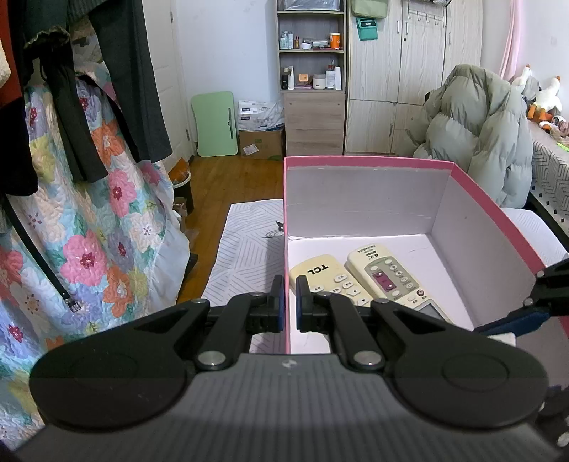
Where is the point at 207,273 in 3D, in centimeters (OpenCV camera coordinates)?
(-38.7, 25.5, 124.2)

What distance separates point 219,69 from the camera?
1.94 meters

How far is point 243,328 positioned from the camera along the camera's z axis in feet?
0.25

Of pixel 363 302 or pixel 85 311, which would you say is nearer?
pixel 363 302

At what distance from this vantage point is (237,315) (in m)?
0.08

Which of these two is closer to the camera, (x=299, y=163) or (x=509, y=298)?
(x=509, y=298)

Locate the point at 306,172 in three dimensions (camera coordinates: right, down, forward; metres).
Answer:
(0.022, -0.052, 0.280)

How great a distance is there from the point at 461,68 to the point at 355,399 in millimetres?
1270

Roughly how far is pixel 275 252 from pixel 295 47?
6.215ft

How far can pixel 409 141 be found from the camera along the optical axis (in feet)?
4.23

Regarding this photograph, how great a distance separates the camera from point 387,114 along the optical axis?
1830 millimetres

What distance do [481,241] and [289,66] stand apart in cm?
196.5

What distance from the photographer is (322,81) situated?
1782 millimetres

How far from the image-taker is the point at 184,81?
6.511 ft

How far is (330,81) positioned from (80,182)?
1.75 metres

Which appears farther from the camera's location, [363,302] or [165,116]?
[165,116]

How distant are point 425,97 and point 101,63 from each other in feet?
6.23

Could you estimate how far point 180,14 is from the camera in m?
1.58

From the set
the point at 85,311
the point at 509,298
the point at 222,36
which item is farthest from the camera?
the point at 222,36

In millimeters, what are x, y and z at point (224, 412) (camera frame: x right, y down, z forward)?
(-13, 39, 43)

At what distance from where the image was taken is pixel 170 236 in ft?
3.39

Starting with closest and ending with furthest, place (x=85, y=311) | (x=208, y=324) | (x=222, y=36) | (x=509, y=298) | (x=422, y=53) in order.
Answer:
1. (x=208, y=324)
2. (x=509, y=298)
3. (x=85, y=311)
4. (x=422, y=53)
5. (x=222, y=36)

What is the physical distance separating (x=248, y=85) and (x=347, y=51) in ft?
2.90
